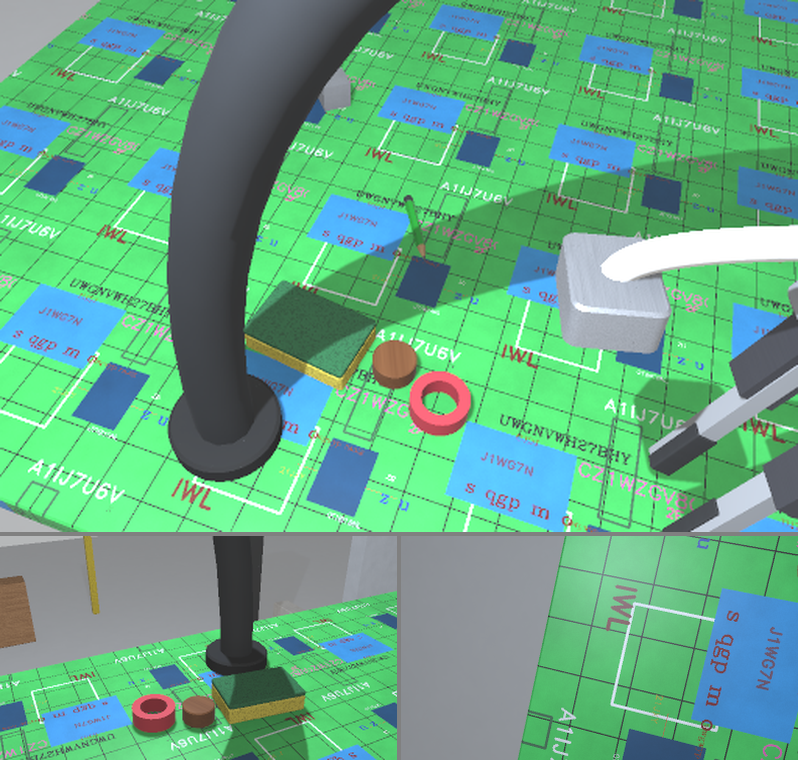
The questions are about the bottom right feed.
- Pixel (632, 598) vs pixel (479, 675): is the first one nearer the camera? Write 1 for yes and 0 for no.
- 1
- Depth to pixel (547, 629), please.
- 11.8 inches.
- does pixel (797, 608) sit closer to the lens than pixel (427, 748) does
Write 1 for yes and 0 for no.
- 1
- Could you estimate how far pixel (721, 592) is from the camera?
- 10.9 inches.
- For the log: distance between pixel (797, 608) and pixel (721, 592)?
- 2.0 inches.
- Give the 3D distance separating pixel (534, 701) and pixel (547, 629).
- 2.1 inches.
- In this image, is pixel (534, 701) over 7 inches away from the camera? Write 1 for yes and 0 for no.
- 1
